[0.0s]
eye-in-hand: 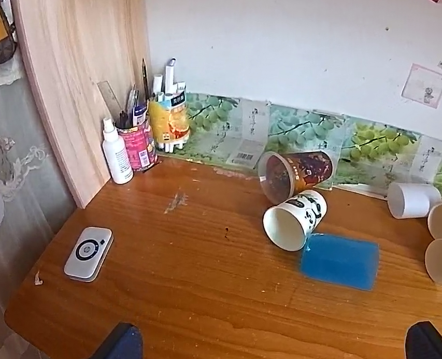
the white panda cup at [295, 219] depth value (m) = 0.434
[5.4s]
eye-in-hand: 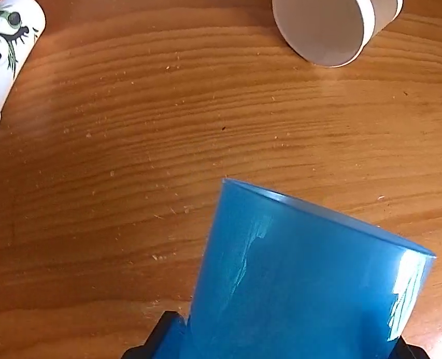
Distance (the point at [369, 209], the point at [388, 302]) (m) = 0.135
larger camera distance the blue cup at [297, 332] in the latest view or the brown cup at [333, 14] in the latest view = brown cup
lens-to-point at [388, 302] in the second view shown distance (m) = 0.064
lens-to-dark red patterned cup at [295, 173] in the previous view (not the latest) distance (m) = 0.498
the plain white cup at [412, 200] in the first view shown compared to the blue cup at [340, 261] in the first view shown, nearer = blue cup
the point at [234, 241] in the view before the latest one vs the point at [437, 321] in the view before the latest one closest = point at [437, 321] in the view before the latest one
